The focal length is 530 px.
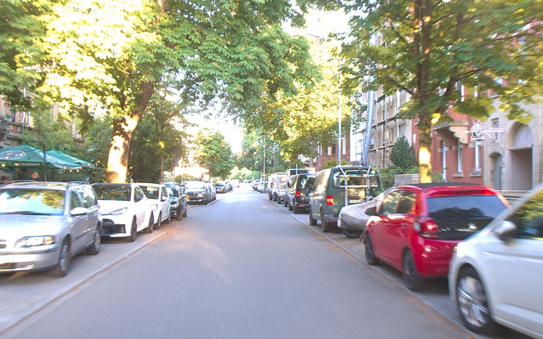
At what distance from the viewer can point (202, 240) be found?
1384cm

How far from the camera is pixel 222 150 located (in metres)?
79.5

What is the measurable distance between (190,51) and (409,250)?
39.8 feet

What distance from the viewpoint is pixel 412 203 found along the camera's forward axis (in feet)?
25.7

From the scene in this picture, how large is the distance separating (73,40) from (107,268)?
740 centimetres

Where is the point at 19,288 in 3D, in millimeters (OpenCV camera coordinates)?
(-3586, 1612, 7505)

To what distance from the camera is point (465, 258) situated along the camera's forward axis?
5.67m

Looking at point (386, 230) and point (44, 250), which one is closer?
point (44, 250)

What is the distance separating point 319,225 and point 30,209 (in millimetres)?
11379

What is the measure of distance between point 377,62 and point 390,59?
0.35m

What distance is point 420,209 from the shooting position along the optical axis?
24.6 ft

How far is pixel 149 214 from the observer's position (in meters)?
16.0

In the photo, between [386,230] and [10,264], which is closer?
[10,264]

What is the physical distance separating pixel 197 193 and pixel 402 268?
29.7 metres

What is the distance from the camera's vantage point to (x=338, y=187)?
16.1 m

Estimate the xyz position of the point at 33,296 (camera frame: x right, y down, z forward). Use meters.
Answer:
(-3.16, 1.60, 7.00)

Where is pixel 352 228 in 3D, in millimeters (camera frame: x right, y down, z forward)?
(2202, 1535, 14636)

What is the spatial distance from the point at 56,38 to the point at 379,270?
34.2 ft

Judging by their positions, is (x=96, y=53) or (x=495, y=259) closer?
(x=495, y=259)

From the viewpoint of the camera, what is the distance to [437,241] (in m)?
7.22

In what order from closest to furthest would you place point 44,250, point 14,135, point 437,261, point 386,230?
1. point 437,261
2. point 44,250
3. point 386,230
4. point 14,135

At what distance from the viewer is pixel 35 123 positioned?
35.2 metres

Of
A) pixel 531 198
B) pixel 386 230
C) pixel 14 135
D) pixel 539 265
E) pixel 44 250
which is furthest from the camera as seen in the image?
pixel 14 135
